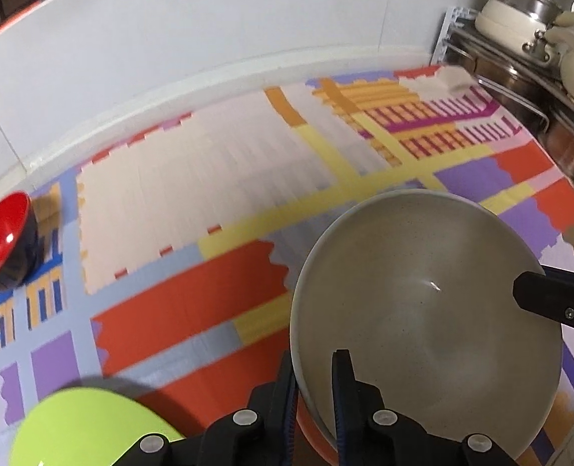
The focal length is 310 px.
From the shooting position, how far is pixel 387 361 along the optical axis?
0.425ft

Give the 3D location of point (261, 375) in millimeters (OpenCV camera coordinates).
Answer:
(-19, 98, 197)

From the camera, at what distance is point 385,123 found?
376mm

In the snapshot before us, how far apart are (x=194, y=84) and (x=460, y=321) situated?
392 millimetres

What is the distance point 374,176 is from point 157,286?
0.236 m

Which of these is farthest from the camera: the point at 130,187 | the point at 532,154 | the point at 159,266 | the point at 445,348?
the point at 532,154

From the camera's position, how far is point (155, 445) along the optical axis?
0.059 metres

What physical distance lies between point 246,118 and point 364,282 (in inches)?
11.81

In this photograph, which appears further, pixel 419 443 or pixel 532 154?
pixel 532 154

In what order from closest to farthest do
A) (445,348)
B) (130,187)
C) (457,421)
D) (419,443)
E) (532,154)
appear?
(419,443), (457,421), (445,348), (130,187), (532,154)

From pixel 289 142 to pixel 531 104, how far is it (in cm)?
41.0

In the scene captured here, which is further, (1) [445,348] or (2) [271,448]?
(1) [445,348]

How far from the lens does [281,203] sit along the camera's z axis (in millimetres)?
290

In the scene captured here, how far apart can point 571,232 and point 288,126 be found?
39.4cm

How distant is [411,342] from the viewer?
0.441 ft

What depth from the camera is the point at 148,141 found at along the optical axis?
34.5cm

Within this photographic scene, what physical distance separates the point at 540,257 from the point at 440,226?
0.233m

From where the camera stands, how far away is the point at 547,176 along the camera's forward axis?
34.1 centimetres

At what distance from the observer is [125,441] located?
151mm

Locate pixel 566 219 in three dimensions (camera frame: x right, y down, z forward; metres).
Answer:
(0.373, -0.037, 0.290)

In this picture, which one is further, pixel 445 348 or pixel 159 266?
pixel 159 266

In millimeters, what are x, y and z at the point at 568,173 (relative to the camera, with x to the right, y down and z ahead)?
(458, -126, 348)

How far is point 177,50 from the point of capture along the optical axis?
31.8cm
